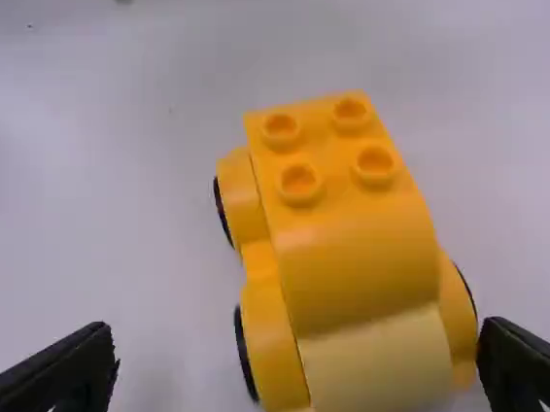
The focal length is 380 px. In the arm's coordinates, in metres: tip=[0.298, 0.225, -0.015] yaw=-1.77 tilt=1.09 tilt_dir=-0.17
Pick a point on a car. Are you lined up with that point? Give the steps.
Car: at (347, 266)
Spot straight below the gripper: (297, 341)
Gap right in the picture ≈ 0.013 m
Gap up in the picture ≈ 0.008 m
Picture right, in the arm's axes = (cos(yaw), sin(yaw)) = (cos(-1.77), sin(-1.77)) = (-0.198, -0.980)
Picture up, in the arm's axes = (-sin(yaw), cos(yaw)) = (0.980, -0.198)
Move = gap right × picture right + gap up × picture up = 0.013 × (-0.198, -0.980) + 0.008 × (0.980, -0.198) = (0.005, -0.014) m
Goal = tip + move = (0.298, 0.225) + (0.005, -0.014) = (0.303, 0.211) m
Distance to move = √(0.005² + (-0.014)²) = 0.015 m
Lined up (within 0.02 m)? 0.015 < 0.02, so yes
